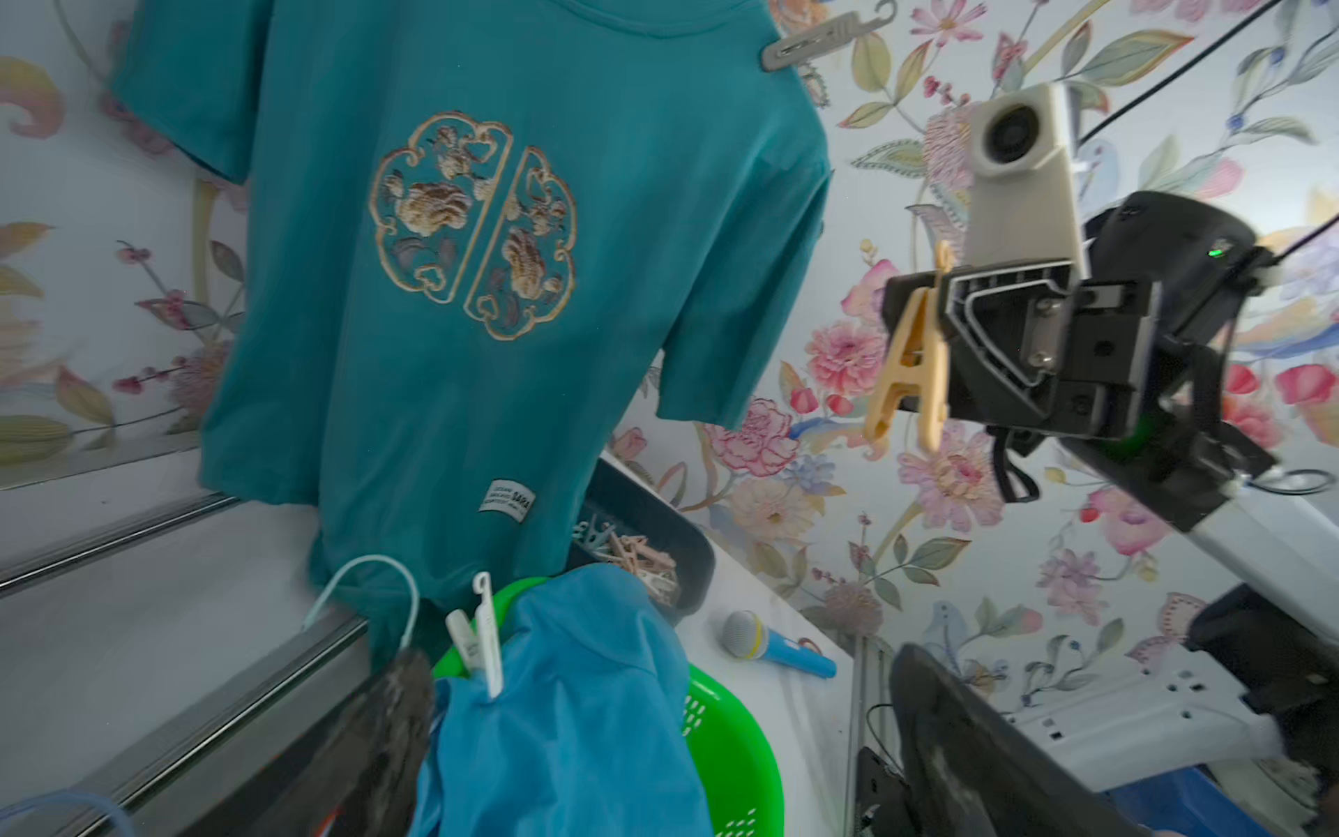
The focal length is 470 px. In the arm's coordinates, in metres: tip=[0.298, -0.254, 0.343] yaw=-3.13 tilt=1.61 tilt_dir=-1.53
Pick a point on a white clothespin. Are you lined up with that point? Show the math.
White clothespin: at (485, 620)
Spot straight below the gripper: below the image
Gap right in the image: about -0.029 m
Gap up in the image: about 0.163 m
Image right, in the arm's axes = (cos(yaw), sin(yaw)) = (cos(-3.13), sin(-3.13)) = (-1.000, -0.012)
Image up, in the arm's axes = (-sin(yaw), cos(yaw)) = (0.012, -1.000)
Move = gap right * image right + gap up * image up = -0.029 * (-1.000, -0.012) + 0.163 * (0.012, -1.000) = (0.031, -0.163) m
Target = tip + move = (0.298, -0.254) + (0.031, -0.163) = (0.329, -0.417) m
Distance to move = sqrt(0.031^2 + (-0.163)^2) = 0.166 m
Lined up (within 0.02 m)? 0.166 >= 0.02, so no
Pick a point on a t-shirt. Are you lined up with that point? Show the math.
T-shirt: at (541, 178)
Spot straight below the gripper: below the image
Gap right in the image: about -0.116 m
Gap up in the image: about 0.291 m
Image right, in the arm's axes = (cos(yaw), sin(yaw)) = (cos(-3.13), sin(-3.13)) = (-1.000, -0.012)
Image up, in the arm's axes = (-sin(yaw), cos(yaw)) = (0.012, -1.000)
Move = gap right * image right + gap up * image up = -0.116 * (-1.000, -0.012) + 0.291 * (0.012, -1.000) = (0.119, -0.290) m
Target = tip + move = (0.298, -0.254) + (0.119, -0.290) = (0.417, -0.544) m
Distance to move = sqrt(0.119^2 + (-0.290)^2) = 0.313 m
Lined up (within 0.02 m)? 0.313 >= 0.02, so no
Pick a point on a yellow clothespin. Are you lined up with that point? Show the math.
Yellow clothespin: at (913, 373)
Spot straight below the gripper: below the image
Gap right in the image: about 0.083 m
Gap up in the image: about 0.117 m
Image right, in the arm's axes = (cos(yaw), sin(yaw)) = (cos(-3.13), sin(-3.13)) = (-1.000, -0.012)
Image up, in the arm's axes = (-sin(yaw), cos(yaw)) = (0.012, -1.000)
Move = gap right * image right + gap up * image up = 0.083 * (-1.000, -0.012) + 0.117 * (0.012, -1.000) = (-0.082, -0.118) m
Target = tip + move = (0.298, -0.254) + (-0.082, -0.118) = (0.216, -0.372) m
Distance to move = sqrt((-0.082)^2 + (-0.118)^2) = 0.144 m
Lined up (within 0.02 m)? 0.144 >= 0.02, so no
